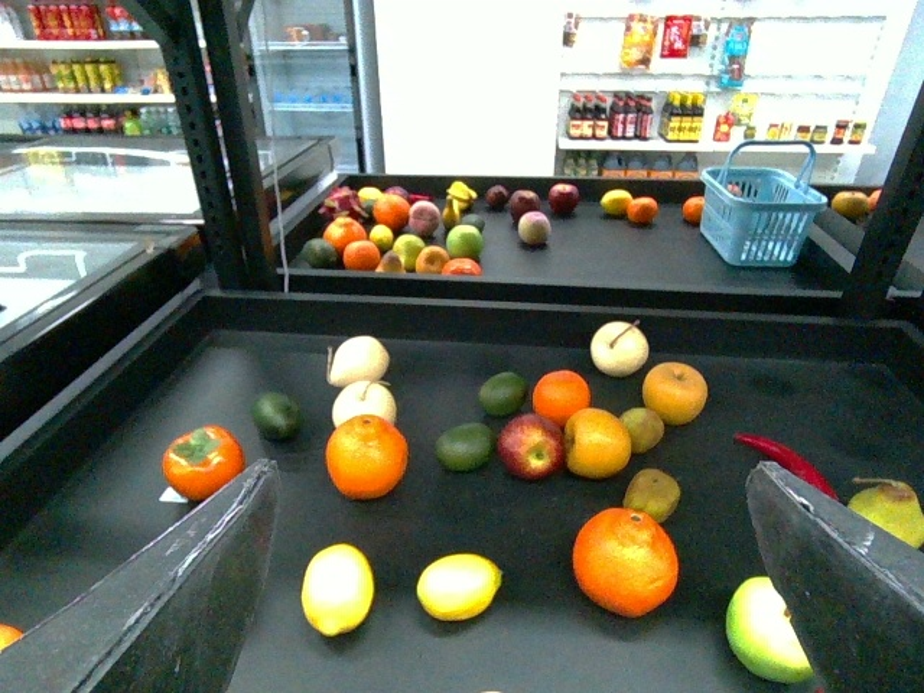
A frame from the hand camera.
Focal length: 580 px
I'm wondering how far the black shelf tray at (132, 493) is from the persimmon at (199, 459). Answer in centimeters. Answer in JSON.
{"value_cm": 12.2}
Can I get the width of the apple at (530, 446)? Answer in centimeters. Answer in JSON.
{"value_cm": 7.8}
Which is nearer to the camera, would you say: the blue basket at (761, 215) or the apple at (530, 446)? Answer in JSON.
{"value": "apple"}
